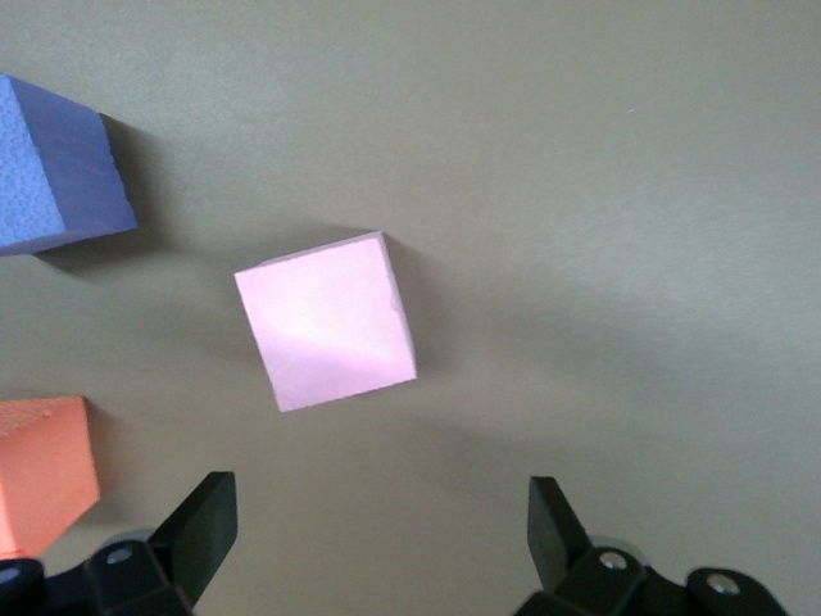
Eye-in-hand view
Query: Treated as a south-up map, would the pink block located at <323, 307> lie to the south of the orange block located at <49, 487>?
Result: Yes
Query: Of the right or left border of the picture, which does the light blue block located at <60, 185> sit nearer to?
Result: Left
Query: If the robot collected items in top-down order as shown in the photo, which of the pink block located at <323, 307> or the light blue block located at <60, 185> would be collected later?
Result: The pink block
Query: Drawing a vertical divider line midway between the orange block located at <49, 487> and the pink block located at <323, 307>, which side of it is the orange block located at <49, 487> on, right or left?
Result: Left
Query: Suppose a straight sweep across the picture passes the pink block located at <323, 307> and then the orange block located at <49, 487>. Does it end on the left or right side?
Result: Left
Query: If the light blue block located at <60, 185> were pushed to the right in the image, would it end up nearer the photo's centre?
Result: Yes
